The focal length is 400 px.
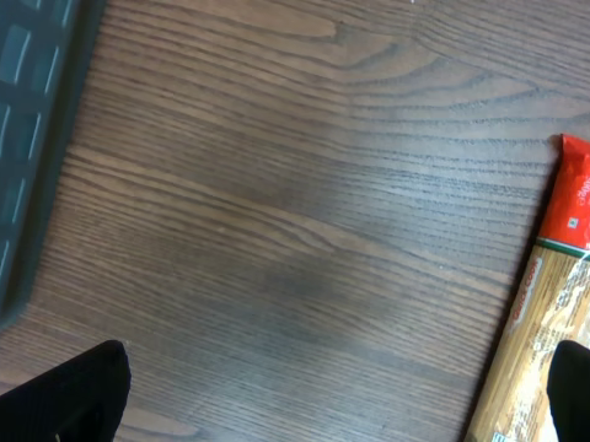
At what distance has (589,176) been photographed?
213mm

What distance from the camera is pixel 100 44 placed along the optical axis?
0.885ft

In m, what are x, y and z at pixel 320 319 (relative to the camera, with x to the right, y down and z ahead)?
(0.017, 0.066, 0.265)

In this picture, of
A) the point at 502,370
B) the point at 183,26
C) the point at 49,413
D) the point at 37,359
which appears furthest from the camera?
the point at 37,359

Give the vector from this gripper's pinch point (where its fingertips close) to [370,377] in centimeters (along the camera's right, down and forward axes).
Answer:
(4.3, 7.1, 16.9)

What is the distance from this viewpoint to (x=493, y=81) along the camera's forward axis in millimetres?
242

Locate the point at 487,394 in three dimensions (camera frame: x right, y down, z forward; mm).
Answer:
(122, 110, 241)

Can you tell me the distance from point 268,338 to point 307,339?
0.03 meters

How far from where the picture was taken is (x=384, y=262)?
0.846 feet

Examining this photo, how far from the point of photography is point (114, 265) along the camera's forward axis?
0.916 ft

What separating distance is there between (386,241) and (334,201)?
0.04 metres

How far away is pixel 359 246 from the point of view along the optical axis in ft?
0.85

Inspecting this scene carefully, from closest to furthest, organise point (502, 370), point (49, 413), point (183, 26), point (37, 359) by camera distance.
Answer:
point (49, 413) → point (502, 370) → point (183, 26) → point (37, 359)

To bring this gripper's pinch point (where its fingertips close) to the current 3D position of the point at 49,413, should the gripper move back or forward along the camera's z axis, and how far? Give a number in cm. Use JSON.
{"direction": "back", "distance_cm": 2.1}

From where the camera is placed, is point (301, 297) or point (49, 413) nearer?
point (49, 413)

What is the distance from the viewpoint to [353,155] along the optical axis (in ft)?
0.84

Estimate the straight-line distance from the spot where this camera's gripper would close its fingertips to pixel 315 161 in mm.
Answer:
179

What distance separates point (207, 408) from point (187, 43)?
0.24 metres

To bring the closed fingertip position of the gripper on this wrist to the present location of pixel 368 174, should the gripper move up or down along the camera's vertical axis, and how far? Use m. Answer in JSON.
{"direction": "up", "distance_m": 0.064}

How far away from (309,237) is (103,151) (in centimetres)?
14.7

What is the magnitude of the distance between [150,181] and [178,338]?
0.352 feet

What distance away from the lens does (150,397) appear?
0.28 meters

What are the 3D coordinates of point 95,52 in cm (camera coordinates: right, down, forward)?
(-12.9, -11.0, 27.1)

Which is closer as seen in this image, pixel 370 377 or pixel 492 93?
pixel 492 93

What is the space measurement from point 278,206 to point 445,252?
4.45 inches

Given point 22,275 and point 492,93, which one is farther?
point 22,275

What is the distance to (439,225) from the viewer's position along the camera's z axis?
25.2 cm
